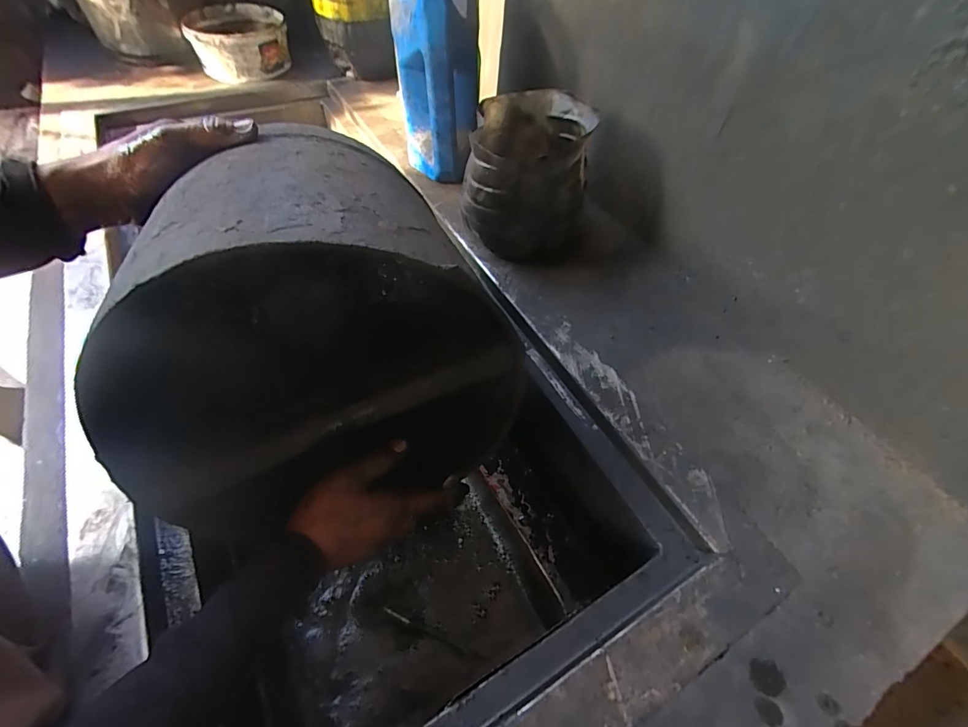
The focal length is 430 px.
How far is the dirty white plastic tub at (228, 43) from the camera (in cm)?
92.9
